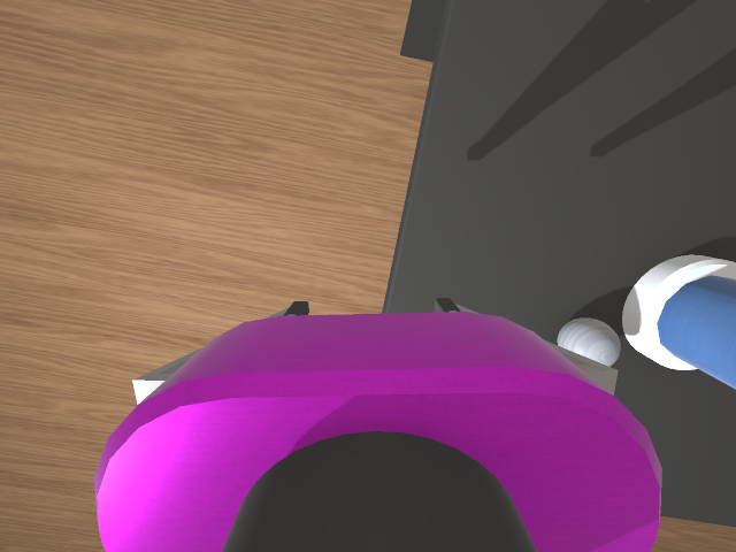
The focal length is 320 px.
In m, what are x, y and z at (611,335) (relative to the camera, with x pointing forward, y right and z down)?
(0.227, 0.174, 0.042)

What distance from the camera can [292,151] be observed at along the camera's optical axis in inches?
42.21

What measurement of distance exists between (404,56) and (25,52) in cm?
119.1

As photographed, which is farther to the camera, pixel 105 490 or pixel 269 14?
pixel 269 14

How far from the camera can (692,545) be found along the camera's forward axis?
1.512 metres

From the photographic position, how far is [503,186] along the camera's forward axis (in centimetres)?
23.4

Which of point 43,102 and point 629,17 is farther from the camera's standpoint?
point 43,102

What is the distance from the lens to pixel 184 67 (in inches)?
39.75

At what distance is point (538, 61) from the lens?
21.3 centimetres

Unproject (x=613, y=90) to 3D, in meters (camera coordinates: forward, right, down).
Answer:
(0.218, 0.168, -0.127)

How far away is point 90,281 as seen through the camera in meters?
1.189

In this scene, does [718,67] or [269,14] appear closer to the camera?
[718,67]

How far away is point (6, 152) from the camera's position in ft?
3.528

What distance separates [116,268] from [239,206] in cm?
52.9

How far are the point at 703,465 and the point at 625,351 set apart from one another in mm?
152

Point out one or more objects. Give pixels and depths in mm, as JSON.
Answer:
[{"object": "ball", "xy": [590, 339], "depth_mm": 227}]

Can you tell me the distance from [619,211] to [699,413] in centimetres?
20.6

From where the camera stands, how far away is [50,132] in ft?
3.476
